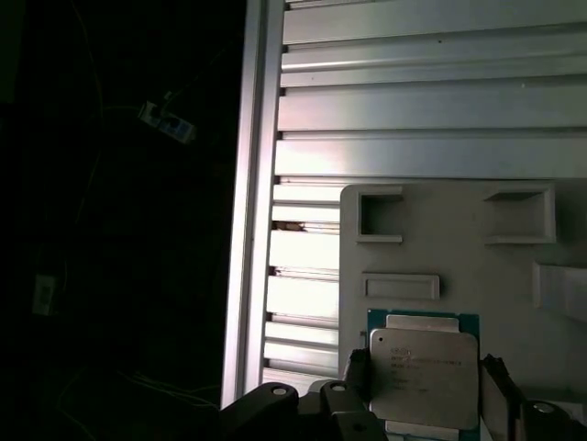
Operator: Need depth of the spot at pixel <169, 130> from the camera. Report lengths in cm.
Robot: 121.2 centimeters
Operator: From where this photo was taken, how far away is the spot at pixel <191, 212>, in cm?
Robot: 117.9 centimeters
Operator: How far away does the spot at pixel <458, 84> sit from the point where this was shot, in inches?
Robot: 11.1 inches
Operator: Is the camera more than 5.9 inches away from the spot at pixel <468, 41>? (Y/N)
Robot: Y
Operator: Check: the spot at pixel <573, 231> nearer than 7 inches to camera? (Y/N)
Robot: N
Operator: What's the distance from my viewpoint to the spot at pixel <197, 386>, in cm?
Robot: 113.1 centimeters
